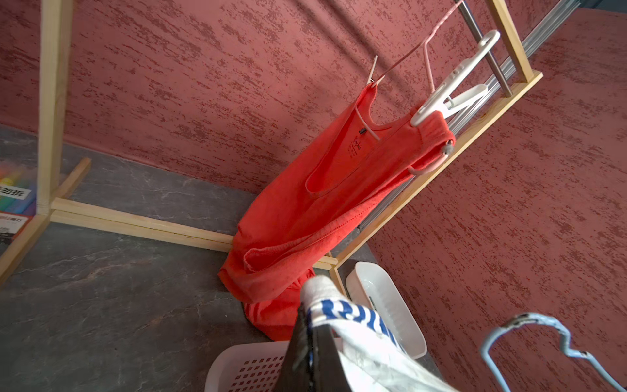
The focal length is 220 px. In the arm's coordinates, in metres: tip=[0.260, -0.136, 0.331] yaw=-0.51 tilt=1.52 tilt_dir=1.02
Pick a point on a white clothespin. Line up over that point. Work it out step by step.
White clothespin: pixel (464, 100)
Spot straight below the gripper: (311, 318)
Offset right in the image ≈ 0.073 m
Offset up in the image ≈ 0.142 m
Image right, in the arm's axes = (cos(yaw), sin(yaw)) = (cos(-0.51), sin(-0.51)) = (0.873, -0.488)
Image up, in the arm's axes = (-sin(yaw), cos(yaw)) = (0.488, 0.873)
Move = offset right · image right + offset up · image up = 0.073 · (0.873, -0.488) + 0.142 · (0.488, 0.873) = (0.133, 0.088) m
New position = tip + move = (0.260, -0.136) + (0.133, 0.088) = (0.393, -0.048) m
Length of the move = √(0.133² + 0.088²) = 0.159 m
Lined up before moving (within 0.02 m)? 0.159 ≥ 0.02, so no
